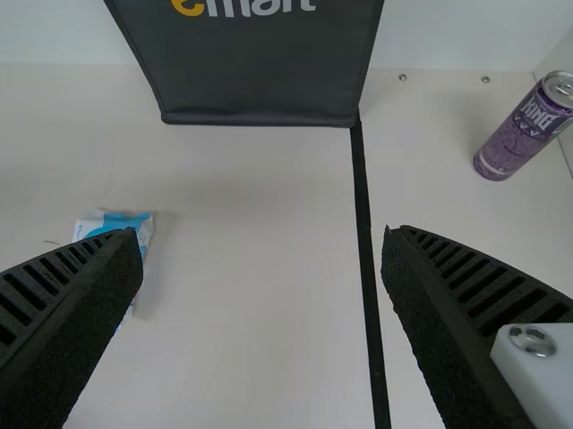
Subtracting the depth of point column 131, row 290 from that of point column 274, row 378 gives 28.1 cm.
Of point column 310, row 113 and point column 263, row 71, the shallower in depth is point column 263, row 71.
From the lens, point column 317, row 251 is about 45.3 cm away.
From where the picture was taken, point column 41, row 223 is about 46.3 cm away.
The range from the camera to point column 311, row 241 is 45.9 cm.
